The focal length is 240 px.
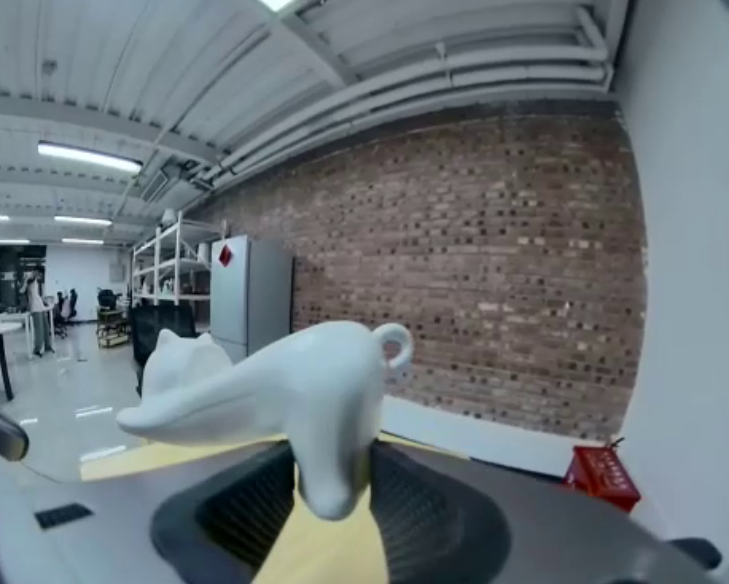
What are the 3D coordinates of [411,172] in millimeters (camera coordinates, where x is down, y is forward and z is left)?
(-857, 1666, -344)

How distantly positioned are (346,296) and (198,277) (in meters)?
2.54

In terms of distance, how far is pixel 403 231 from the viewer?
5.517 feet

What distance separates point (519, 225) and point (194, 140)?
10.406ft

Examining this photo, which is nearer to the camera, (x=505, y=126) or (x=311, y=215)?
(x=505, y=126)

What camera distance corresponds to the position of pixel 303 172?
2.16m

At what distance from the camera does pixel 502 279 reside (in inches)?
54.06

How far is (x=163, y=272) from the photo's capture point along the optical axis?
2801 millimetres

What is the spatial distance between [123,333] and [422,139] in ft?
18.15

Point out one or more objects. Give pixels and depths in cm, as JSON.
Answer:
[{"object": "figurine", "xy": [300, 387], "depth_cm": 9.1}]

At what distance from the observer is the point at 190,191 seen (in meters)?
2.90

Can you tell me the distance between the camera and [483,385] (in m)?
1.37

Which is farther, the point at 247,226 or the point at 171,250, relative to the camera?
the point at 171,250

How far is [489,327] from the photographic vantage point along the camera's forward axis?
1.39 metres

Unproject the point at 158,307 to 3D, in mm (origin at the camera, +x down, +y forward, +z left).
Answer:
(71, 1290, 1395)

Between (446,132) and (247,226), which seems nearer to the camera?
(446,132)

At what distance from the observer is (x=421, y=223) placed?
5.331 ft

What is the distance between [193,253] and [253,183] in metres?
1.10
